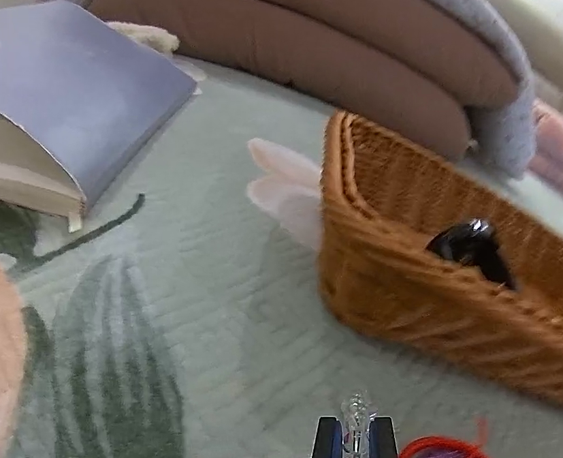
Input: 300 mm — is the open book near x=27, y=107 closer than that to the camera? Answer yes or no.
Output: Yes
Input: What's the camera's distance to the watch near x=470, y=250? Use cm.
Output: 23 cm
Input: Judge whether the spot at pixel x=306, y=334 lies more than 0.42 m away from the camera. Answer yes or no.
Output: No
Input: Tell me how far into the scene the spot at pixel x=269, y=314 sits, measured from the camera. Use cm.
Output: 19 cm
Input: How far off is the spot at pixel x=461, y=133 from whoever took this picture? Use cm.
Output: 63 cm
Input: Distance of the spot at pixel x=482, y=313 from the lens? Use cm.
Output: 15 cm
